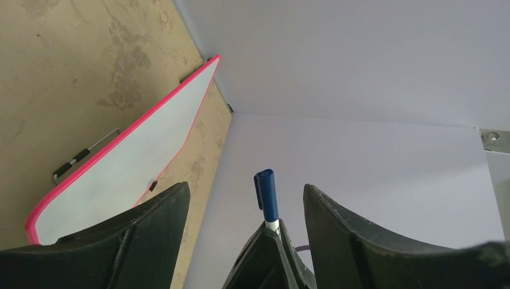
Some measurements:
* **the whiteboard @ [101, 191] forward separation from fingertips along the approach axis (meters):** 0.09
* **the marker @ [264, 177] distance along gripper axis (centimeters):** 2
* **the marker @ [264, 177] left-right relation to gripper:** right
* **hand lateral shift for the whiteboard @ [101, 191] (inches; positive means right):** -7
